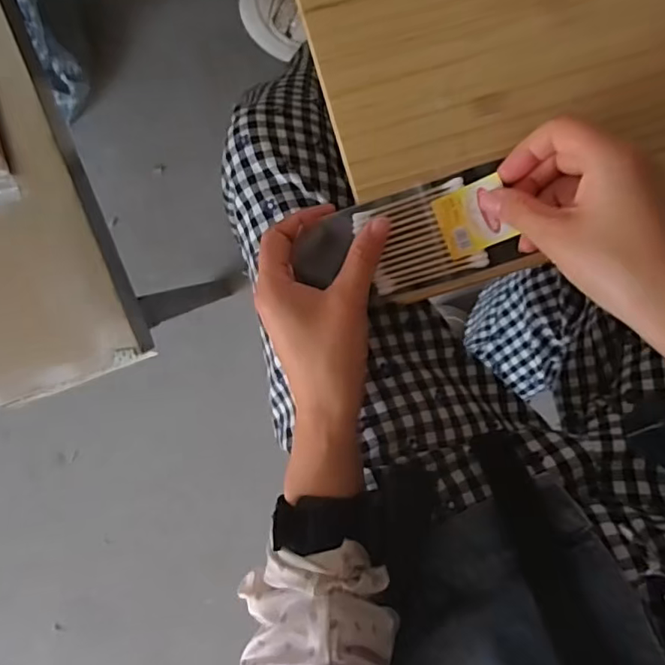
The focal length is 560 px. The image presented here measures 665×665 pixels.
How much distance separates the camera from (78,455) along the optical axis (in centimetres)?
93.1

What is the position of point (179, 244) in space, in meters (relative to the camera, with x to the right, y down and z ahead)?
(-0.250, -0.144, 0.887)

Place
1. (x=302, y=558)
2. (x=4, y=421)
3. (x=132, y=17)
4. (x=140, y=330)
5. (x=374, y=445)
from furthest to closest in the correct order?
(x=4, y=421) > (x=132, y=17) > (x=140, y=330) > (x=374, y=445) > (x=302, y=558)

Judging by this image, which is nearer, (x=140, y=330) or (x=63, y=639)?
(x=140, y=330)

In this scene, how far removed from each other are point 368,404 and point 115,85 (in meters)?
0.71

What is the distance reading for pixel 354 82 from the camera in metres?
0.34

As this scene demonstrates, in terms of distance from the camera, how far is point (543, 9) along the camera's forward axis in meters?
0.33

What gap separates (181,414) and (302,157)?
2.263ft

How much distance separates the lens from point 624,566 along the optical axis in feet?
1.07

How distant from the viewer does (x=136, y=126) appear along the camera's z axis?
84.1 centimetres

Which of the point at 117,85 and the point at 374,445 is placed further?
the point at 117,85

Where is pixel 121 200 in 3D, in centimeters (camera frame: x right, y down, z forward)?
(-33.1, -20.9, 85.4)

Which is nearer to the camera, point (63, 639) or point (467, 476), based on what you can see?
point (467, 476)

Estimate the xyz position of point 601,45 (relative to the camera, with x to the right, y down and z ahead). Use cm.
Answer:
(15.6, -16.8, 33.0)

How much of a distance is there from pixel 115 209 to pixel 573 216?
740mm

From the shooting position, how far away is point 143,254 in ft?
2.84

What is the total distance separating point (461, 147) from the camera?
0.34 meters

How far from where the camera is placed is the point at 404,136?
1.121 ft

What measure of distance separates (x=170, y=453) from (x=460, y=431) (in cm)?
72.7

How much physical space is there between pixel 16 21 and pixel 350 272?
0.33m

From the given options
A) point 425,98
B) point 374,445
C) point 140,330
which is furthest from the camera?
point 140,330

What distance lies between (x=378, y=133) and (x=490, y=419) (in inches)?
8.30

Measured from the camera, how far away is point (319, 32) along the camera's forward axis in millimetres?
336
